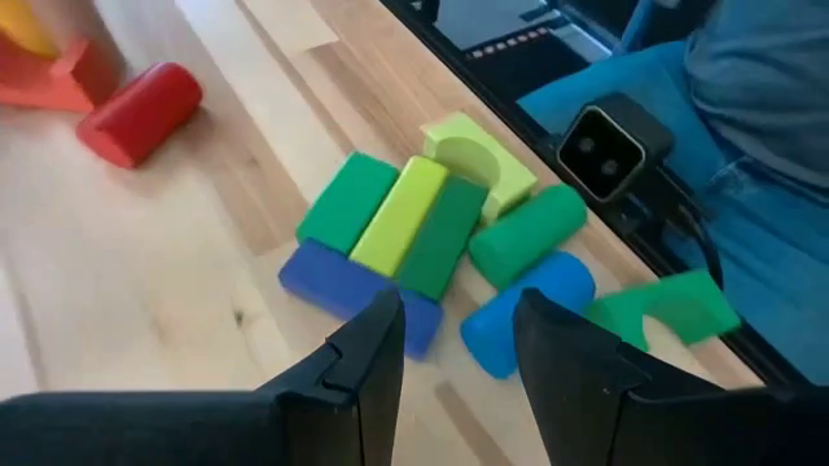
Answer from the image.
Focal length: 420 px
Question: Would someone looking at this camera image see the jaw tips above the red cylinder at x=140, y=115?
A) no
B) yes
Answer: A)

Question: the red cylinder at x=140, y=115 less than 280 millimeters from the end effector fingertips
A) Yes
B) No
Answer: A)

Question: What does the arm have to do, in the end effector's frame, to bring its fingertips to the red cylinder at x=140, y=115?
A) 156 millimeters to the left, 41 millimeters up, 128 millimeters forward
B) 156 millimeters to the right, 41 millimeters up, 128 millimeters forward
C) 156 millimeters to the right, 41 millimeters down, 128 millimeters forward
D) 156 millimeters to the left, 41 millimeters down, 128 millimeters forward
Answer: A)

